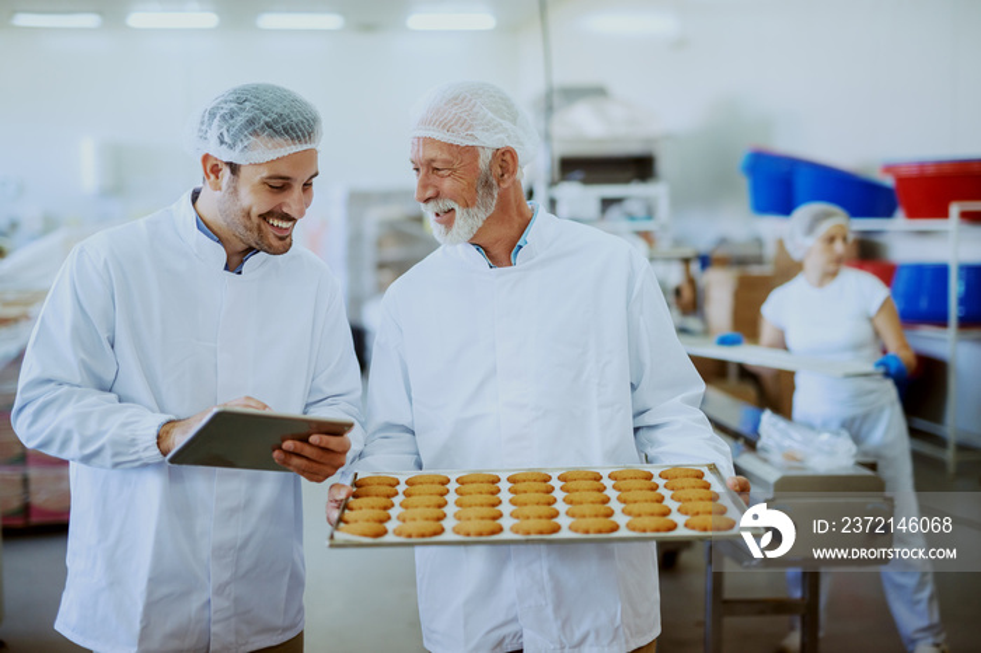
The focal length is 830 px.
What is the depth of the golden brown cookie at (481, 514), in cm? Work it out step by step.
Edge pixels: (453, 514), (502, 513)
True size ≈ 8.4 cm
Apparent size = √((502 − 453)² + (514 − 513)²) = 49 px
Depth = focal length × true size / apparent size = 830 × 8.4 / 49 = 142.3 cm
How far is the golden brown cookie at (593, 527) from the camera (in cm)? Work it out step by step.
Edge pixels: (568, 526), (619, 526)
True size ≈ 8.3 cm
Apparent size = 619 − 568 = 51 px
Depth = focal length × true size / apparent size = 830 × 8.3 / 51 = 135.1 cm
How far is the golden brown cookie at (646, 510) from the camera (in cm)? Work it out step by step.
Edge pixels: (622, 510), (670, 509)
True size ≈ 8.4 cm
Apparent size = √((670 − 622)² + (510 − 509)²) = 48 px
Depth = focal length × true size / apparent size = 830 × 8.4 / 48 = 145.2 cm
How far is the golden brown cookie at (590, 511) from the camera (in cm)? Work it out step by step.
Edge pixels: (566, 512), (613, 511)
True size ≈ 8.3 cm
Apparent size = √((613 − 566)² + (512 − 511)²) = 47 px
Depth = focal length × true size / apparent size = 830 × 8.3 / 47 = 146.6 cm
